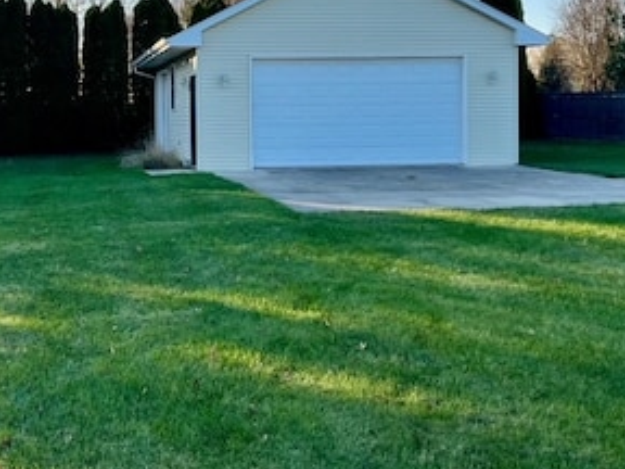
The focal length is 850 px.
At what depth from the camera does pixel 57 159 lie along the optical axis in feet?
63.2

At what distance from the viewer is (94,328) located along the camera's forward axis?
4624 mm

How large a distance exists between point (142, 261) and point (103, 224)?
193 centimetres

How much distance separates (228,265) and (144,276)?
659 millimetres

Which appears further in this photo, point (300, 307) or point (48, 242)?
point (48, 242)

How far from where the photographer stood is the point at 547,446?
334 centimetres

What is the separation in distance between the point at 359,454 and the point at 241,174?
11034 millimetres

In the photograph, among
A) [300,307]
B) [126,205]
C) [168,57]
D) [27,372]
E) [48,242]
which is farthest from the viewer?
[168,57]

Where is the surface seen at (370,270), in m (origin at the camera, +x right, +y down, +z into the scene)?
(0.38, 0.24, 6.12)

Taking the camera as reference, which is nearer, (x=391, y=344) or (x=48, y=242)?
(x=391, y=344)

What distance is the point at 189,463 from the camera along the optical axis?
3.04 m

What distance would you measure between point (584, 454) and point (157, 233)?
5.03 meters

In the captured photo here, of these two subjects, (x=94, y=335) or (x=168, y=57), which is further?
(x=168, y=57)

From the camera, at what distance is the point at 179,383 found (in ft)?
12.5

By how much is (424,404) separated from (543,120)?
23701 millimetres

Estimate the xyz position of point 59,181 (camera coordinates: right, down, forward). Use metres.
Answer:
(-3.96, -0.82, 12.89)

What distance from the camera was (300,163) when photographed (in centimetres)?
1499

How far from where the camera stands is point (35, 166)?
17088mm

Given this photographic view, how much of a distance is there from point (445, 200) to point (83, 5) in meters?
24.3

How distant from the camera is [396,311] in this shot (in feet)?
16.5

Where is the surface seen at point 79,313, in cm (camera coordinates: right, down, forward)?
(-137, 47, 492)

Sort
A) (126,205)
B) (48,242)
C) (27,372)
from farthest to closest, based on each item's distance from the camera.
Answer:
(126,205) → (48,242) → (27,372)

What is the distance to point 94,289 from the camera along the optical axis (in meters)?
5.50
